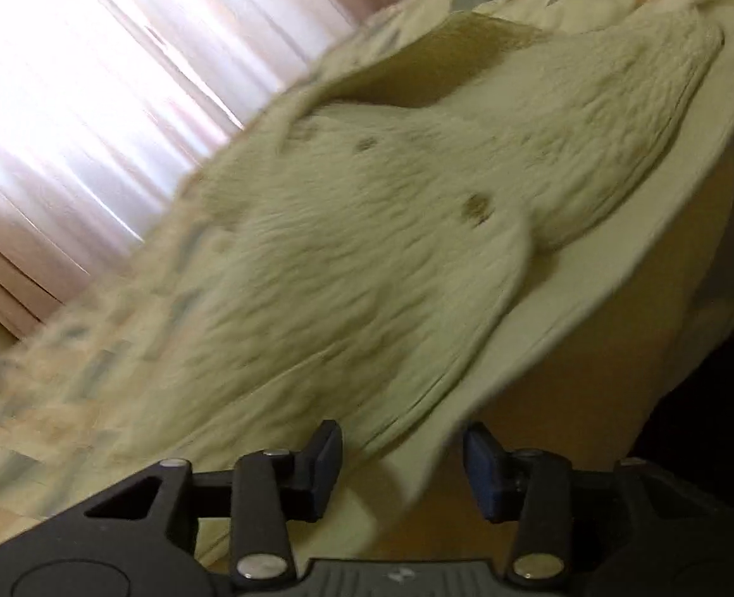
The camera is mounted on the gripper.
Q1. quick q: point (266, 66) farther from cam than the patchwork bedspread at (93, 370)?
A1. yes

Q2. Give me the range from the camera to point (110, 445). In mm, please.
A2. The camera is 477 millimeters from point (110, 445).

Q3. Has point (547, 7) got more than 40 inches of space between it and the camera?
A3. no

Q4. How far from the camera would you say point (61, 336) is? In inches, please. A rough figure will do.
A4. 44 inches.

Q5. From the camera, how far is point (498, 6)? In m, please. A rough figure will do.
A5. Looks like 0.63 meters.

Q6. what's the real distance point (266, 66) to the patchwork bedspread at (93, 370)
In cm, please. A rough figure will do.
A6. 163 centimeters

